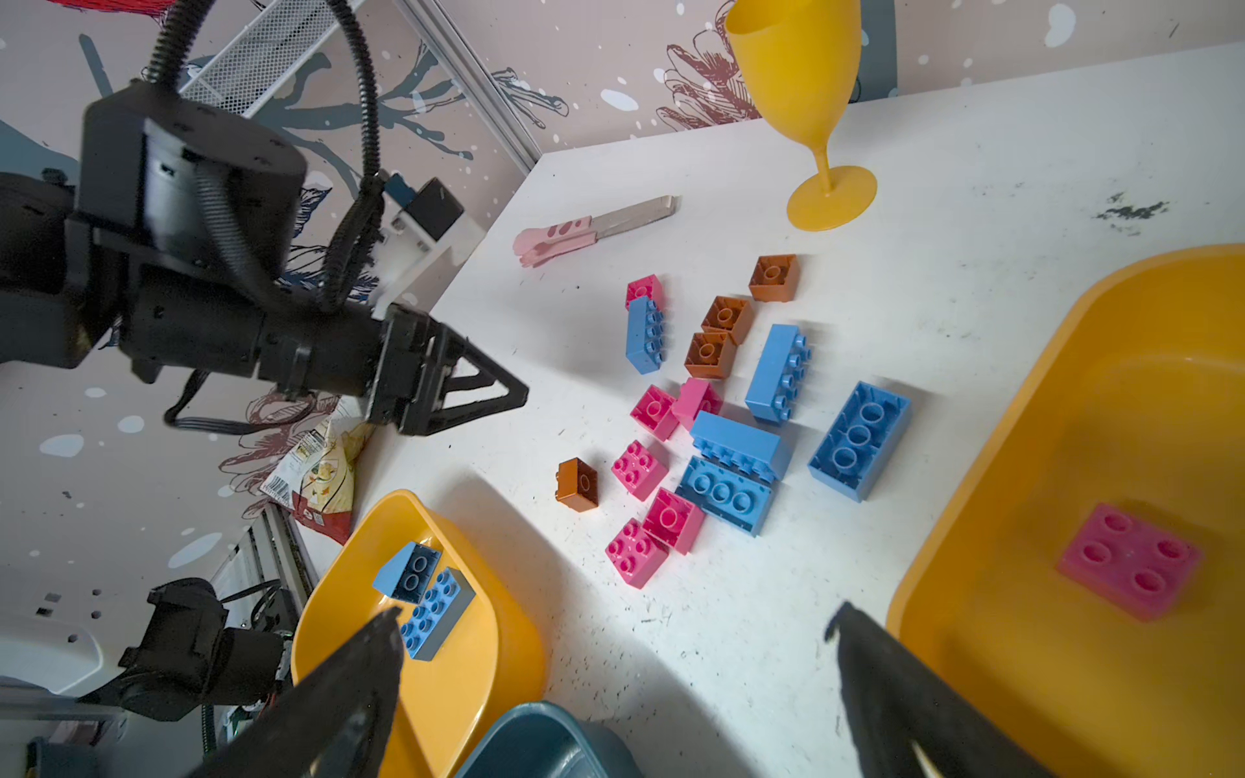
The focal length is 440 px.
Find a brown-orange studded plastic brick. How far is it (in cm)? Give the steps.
Pixel: (775, 277)
Endpoints: (751, 278), (799, 278)
Span in the image = 799 − 751 = 48 px
Physical span ≈ 3.9 cm
Depth = focal length × physical span ÷ span in the image = 440 × 3.9 ÷ 48 = 35.8 cm
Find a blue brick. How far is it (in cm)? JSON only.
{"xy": [853, 452], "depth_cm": 26.5}
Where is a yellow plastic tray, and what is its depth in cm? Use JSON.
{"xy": [1117, 695], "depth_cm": 18.3}
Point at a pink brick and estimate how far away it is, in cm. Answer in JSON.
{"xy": [1126, 560], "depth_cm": 18.6}
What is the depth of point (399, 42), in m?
0.69
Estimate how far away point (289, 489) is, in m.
0.57
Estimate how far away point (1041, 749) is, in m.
0.19
